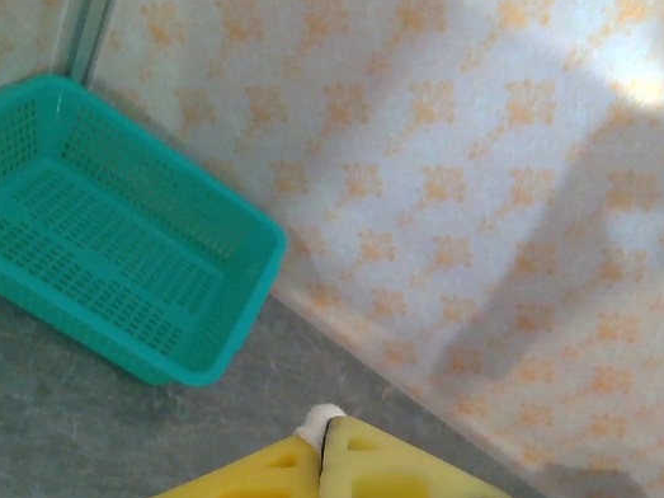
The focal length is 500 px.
What's the depth of the point at (244, 201) in this frame?
Answer:
roughly 635 millimeters
Depth of the point at (263, 187) from the viewer?
Answer:
roughly 646 millimeters
Given the point at (489, 280) and the point at (498, 66), return the one closer to the camera.
Answer:
the point at (498, 66)
Please tell me the depth of the point at (594, 391) as seen from the camera.
Answer:
roughly 686 millimeters
Measure the straight-line distance from the point at (594, 391) to the point at (511, 305).
Answer:
roughly 185 millimeters
Which is at a greater distance from the camera, the point at (523, 177) or the point at (511, 305)?
Answer:
the point at (511, 305)
Say how far the point at (489, 280) is from the point at (498, 66).
Answer:
roughly 260 millimeters
What's the distance between the point at (263, 187) and the point at (523, 177)?
Answer:
roughly 312 millimeters
